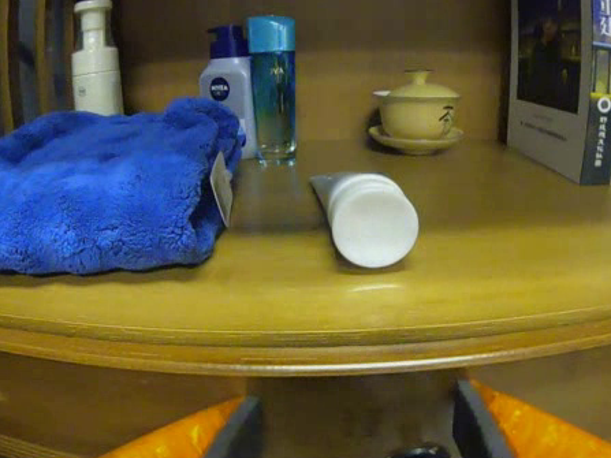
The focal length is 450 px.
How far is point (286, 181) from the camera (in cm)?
33.4
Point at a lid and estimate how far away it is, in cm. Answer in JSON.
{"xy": [268, 29], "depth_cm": 33.2}
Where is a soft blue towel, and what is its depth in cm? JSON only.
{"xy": [81, 196], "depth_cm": 17.4}
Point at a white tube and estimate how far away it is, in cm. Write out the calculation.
Pixel: (372, 216)
Opposite edges: (330, 229), (407, 198)
Apparent size = √((407 - 330)² + (229 - 198)²) = 83 px
True size ≈ 3.6 cm
Depth = focal length · true size / apparent size = 450 · 3.6 / 83 = 19.5 cm
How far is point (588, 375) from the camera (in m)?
0.16
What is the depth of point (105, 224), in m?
0.17
